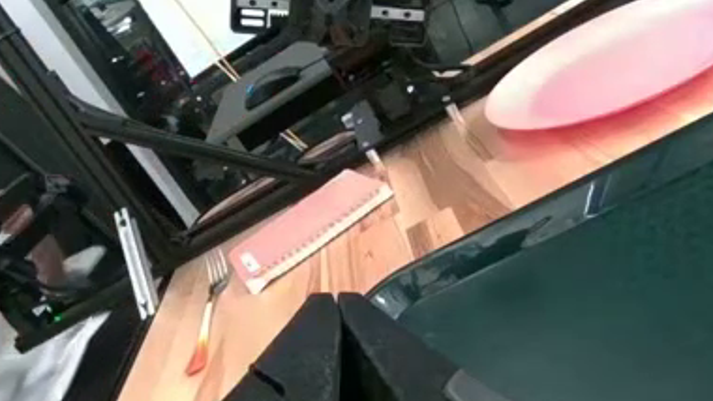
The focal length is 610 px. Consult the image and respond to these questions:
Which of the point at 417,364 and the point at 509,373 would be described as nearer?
the point at 417,364

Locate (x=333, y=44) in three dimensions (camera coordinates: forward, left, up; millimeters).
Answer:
(563, 23, 144)

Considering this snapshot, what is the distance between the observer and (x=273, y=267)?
62.9 cm

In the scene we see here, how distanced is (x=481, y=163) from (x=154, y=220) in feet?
1.448

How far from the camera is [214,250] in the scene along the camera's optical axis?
31.39 inches

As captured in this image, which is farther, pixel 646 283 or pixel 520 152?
pixel 520 152

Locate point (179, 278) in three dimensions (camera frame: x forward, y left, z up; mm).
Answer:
(774, 233, -102)

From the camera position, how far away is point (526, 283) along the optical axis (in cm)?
40.5

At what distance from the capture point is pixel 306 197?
0.750m

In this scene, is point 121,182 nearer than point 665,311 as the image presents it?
No

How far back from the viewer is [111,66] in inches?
128.74

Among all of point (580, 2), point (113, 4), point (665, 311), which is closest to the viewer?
point (665, 311)

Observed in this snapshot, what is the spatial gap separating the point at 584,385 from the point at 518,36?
0.593 meters

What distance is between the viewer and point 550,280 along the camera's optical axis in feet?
1.303

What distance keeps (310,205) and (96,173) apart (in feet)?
0.923

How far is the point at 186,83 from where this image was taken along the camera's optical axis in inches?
132.11

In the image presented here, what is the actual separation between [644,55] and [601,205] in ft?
0.858

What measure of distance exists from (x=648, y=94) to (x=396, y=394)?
530mm

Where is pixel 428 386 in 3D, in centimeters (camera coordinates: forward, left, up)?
(7.1, -0.8, -2.2)

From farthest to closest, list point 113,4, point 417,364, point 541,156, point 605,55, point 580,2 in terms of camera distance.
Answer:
1. point 113,4
2. point 580,2
3. point 605,55
4. point 541,156
5. point 417,364

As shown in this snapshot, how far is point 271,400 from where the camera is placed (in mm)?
65

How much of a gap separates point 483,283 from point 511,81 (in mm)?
351

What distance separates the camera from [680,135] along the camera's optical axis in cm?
42.1
